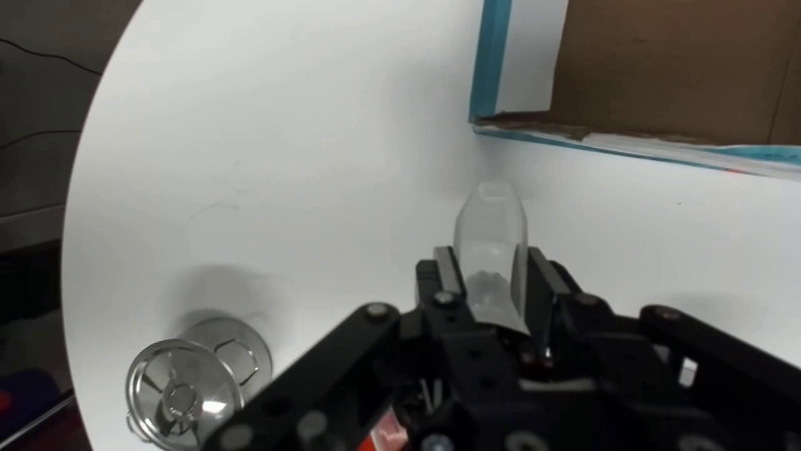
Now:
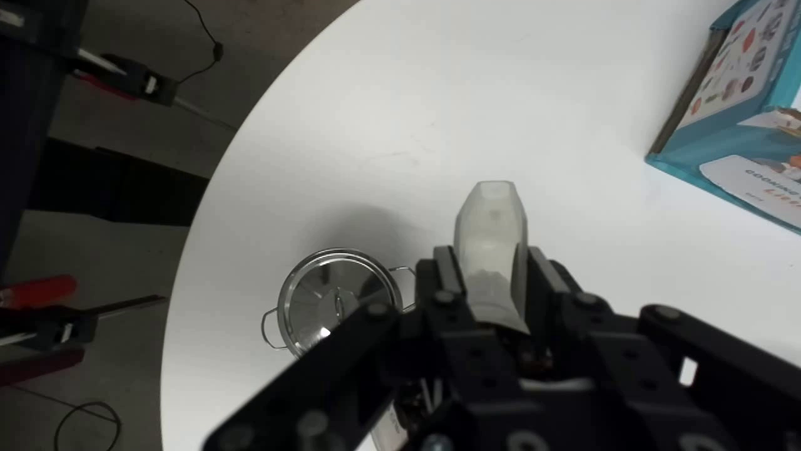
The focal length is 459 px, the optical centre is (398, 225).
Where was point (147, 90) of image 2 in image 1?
out of view
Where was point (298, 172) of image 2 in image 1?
[132, 252]
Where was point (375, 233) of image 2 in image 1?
[226, 291]
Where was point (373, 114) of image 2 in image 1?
[177, 171]
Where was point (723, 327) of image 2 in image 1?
[613, 288]
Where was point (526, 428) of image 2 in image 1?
on the gripper
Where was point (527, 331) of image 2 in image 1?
on the gripper
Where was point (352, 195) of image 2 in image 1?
[189, 259]
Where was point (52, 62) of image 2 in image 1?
out of view
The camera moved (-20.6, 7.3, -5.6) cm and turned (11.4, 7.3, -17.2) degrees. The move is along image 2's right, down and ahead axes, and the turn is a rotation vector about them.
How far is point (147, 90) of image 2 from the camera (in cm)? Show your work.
Same point in image 1: out of view, so can't triangulate
Depth by eye: about 35.3 cm
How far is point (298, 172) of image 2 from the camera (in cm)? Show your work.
Same point in image 1: (132, 252)
Lens distortion: small
Without the rotation = (132, 252) rotated by (-11.4, -7.3, 17.2) degrees = (33, 252)
Parallax in x = 33 - 298 = -265 px
Pixels from centre = 33 - 398 = -365 px
Depth = (focal length * move right - pixels from centre * move ahead) / parallax = (459 * (-20.6) - (-365) * (-5.6)) / (-265) = (-9455.4 - 2044) / (-265) = -11499.4 / (-265) = 43.4 cm
